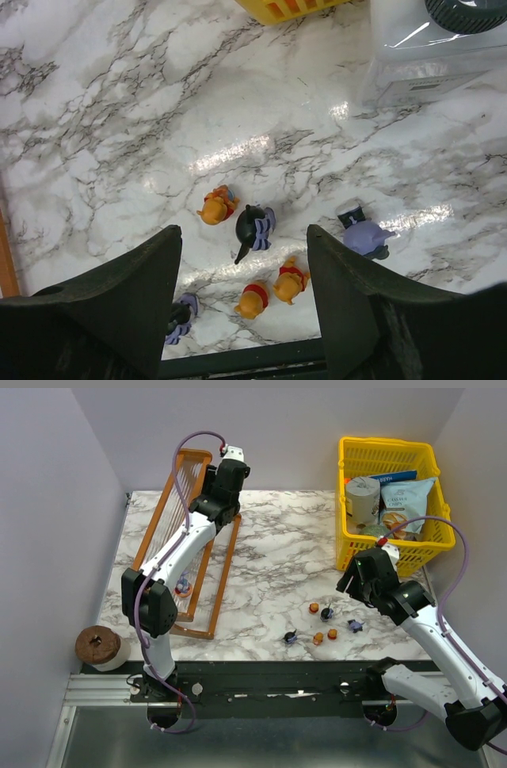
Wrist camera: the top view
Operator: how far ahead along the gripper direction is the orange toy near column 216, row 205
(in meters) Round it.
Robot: Estimated 0.10 meters.
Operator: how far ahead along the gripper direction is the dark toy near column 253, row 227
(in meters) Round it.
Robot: Estimated 0.07 meters.
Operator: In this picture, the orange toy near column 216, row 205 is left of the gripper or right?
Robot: The answer is left.
